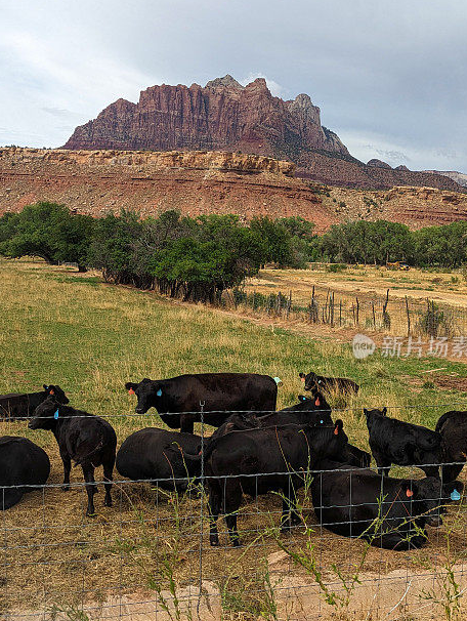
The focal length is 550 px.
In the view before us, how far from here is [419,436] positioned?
25.4 feet

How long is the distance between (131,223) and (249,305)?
56.2 ft

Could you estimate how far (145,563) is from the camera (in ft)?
17.2

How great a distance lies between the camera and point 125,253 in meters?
39.0

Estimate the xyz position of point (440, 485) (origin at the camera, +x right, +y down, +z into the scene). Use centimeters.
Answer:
(232, 195, 612)

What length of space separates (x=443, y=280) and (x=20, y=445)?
51.4m

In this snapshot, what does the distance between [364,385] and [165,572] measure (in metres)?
10.7

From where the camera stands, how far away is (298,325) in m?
24.5

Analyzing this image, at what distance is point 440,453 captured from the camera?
24.8 feet

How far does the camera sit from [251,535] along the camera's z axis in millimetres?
6071

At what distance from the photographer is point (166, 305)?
97.6ft

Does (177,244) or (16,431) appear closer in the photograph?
(16,431)

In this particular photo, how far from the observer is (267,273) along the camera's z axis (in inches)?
2335

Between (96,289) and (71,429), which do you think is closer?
(71,429)

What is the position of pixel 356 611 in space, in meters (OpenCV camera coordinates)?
(1.01, 2.45, 4.39)

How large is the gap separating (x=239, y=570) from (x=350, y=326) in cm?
1908

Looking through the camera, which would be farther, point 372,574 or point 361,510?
point 361,510

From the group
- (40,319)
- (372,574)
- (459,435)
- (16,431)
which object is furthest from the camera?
(40,319)

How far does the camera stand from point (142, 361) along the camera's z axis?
14.8 metres

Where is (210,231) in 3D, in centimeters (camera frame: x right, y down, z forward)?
(-157, -534, 3794)

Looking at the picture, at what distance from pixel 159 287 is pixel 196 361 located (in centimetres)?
2402

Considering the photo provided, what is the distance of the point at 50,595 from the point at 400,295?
36.5 metres

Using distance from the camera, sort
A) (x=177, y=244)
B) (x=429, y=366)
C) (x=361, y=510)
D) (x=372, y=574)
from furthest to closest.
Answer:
(x=177, y=244) → (x=429, y=366) → (x=361, y=510) → (x=372, y=574)
